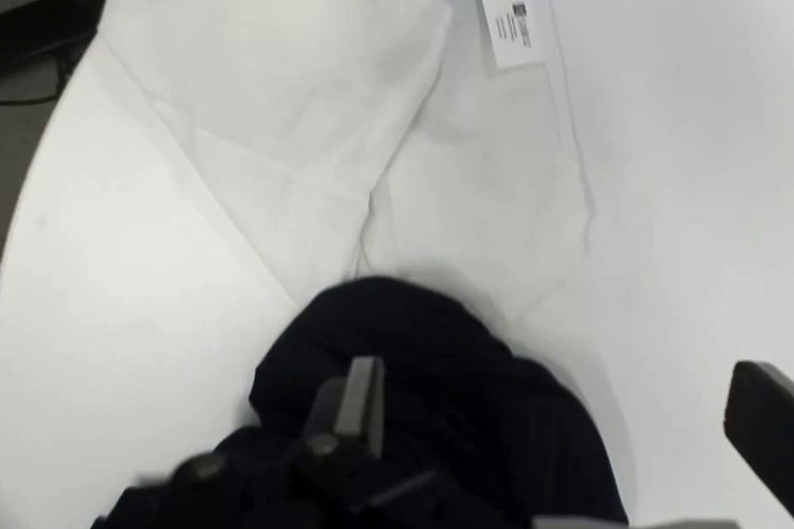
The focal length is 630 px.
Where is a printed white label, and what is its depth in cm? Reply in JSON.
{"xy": [519, 52], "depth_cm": 41.3}
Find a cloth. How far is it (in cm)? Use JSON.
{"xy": [284, 84], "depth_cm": 38.2}
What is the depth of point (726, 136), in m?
0.46
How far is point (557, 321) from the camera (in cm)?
45.6
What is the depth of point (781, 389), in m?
0.14
